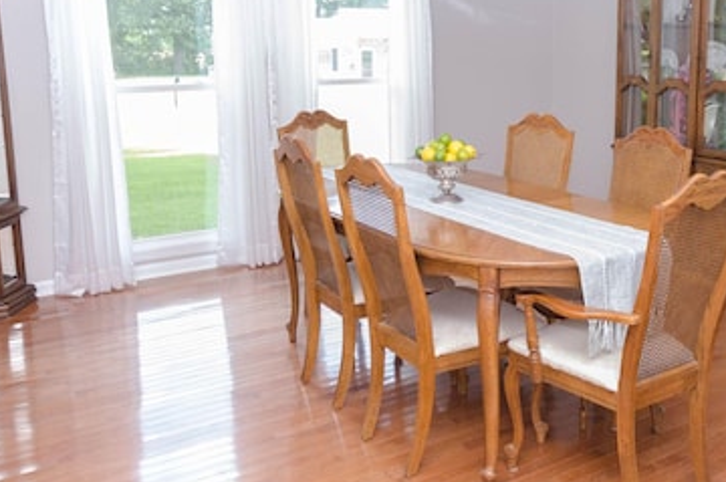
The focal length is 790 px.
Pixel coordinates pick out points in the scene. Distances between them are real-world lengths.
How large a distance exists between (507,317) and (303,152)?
3.09ft

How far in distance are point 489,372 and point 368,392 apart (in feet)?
3.07

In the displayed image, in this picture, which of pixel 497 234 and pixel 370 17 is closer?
pixel 497 234

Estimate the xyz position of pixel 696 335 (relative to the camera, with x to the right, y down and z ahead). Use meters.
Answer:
(0.98, 0.28, 2.27)

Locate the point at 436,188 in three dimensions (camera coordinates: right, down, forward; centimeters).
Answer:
(32, -23, 341)

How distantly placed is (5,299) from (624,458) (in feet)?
10.7

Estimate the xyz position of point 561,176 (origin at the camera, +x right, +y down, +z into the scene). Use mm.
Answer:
(912, -294, 3561)

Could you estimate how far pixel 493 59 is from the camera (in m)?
5.72

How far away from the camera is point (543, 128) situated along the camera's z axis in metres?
3.70

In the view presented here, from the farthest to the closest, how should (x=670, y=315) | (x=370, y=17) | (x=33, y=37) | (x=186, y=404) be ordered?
(x=370, y=17)
(x=33, y=37)
(x=186, y=404)
(x=670, y=315)

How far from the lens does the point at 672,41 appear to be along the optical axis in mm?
4567

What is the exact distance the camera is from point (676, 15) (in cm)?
450

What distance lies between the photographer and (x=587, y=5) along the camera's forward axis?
5.59 metres

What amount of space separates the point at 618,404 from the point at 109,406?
1974 millimetres

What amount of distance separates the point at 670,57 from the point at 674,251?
2.99 m

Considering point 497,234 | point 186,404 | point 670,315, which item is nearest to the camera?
point 670,315

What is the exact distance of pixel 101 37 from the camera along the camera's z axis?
4367 mm

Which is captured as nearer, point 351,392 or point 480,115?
point 351,392

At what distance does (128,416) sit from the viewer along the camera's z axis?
3160 millimetres

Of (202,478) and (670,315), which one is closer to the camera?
(670,315)

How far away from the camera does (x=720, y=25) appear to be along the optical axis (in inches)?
166

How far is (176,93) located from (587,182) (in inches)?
119

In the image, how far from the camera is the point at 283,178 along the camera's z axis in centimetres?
325
